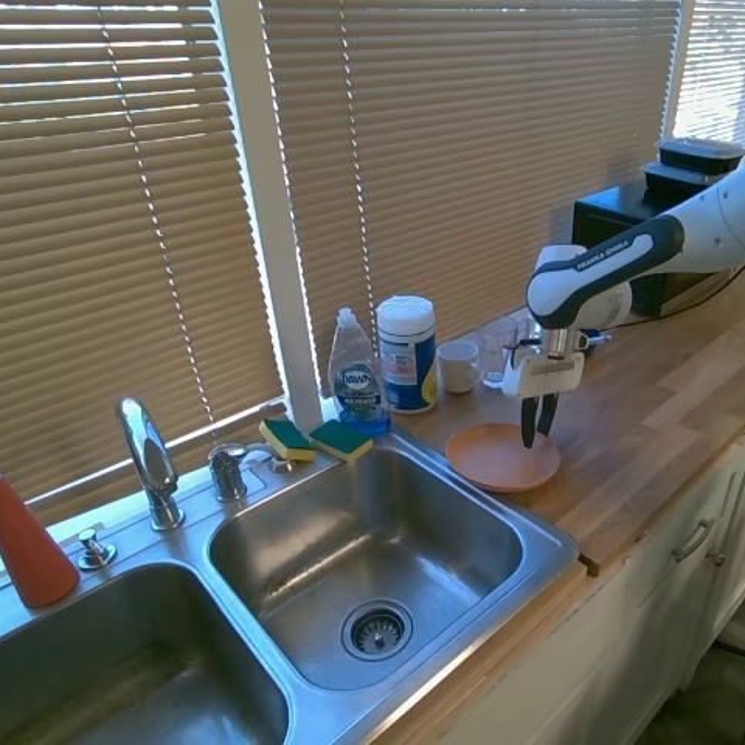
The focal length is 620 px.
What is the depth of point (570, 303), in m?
0.884
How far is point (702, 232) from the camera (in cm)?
77.8
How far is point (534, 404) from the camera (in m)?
1.064
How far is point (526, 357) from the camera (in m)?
1.005
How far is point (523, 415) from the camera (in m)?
1.079
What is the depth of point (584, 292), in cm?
86.8
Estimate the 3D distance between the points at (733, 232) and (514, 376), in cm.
39.1
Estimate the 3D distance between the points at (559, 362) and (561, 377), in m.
0.029
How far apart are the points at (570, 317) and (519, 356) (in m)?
0.137
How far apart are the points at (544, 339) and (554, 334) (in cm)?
1.9
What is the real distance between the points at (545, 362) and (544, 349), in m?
0.026
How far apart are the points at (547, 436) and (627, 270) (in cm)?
39.3
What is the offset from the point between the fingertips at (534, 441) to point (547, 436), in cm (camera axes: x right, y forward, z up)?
2.3, 0.6, 0.8
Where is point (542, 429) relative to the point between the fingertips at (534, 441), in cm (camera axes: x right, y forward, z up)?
1.5, 1.1, 2.1
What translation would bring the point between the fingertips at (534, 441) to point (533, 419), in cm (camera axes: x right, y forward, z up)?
-0.8, -4.1, 4.2
